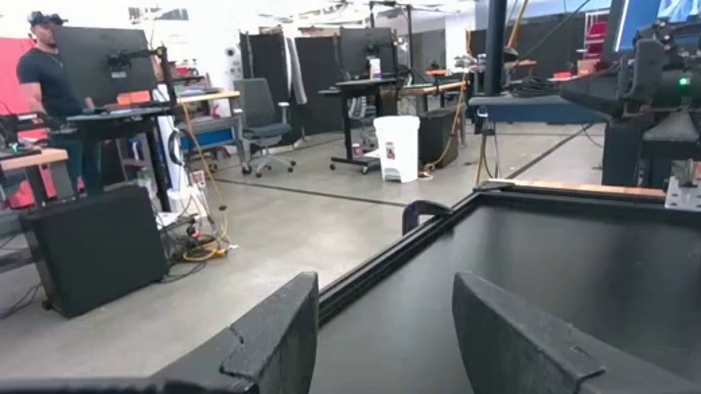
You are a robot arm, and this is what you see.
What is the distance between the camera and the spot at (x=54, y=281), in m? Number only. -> 2.2
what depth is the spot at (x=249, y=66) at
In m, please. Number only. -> 5.8
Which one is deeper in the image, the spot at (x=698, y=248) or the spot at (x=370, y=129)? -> spot at (x=370, y=129)
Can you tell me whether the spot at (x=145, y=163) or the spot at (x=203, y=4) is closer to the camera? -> spot at (x=145, y=163)
